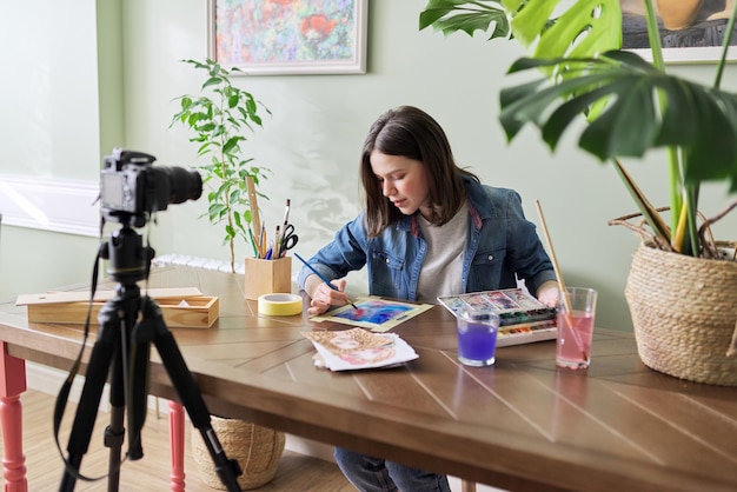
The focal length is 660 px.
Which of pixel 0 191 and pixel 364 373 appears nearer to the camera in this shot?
pixel 364 373

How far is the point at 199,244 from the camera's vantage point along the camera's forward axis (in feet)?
8.93

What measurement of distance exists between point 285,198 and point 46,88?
1.23 metres

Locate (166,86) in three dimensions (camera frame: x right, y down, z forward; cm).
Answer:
(-82, -65, 270)

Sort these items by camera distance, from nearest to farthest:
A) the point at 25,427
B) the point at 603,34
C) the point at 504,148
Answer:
the point at 603,34
the point at 504,148
the point at 25,427

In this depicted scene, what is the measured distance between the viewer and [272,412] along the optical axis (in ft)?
3.57

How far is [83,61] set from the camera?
8.91ft

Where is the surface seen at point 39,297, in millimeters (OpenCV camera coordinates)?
(-717, 112, 1448)

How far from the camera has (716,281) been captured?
106cm

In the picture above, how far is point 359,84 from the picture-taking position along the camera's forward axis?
2299 millimetres

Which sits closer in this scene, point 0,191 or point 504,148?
point 504,148

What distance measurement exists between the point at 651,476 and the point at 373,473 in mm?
905

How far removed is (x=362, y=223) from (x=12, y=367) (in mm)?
914

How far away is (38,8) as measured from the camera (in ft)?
9.19

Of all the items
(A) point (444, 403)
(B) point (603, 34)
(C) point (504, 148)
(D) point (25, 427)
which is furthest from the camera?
(D) point (25, 427)

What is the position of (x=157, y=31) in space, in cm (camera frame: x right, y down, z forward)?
(-86, -87, 269)

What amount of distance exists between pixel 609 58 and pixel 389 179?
0.76 metres

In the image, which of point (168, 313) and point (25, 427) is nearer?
point (168, 313)

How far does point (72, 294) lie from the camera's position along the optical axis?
57.8 inches

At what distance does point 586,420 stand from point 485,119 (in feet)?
4.35

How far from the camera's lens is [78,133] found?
9.13 feet

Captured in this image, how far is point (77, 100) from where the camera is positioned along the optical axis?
277 centimetres

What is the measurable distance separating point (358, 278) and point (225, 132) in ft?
2.28
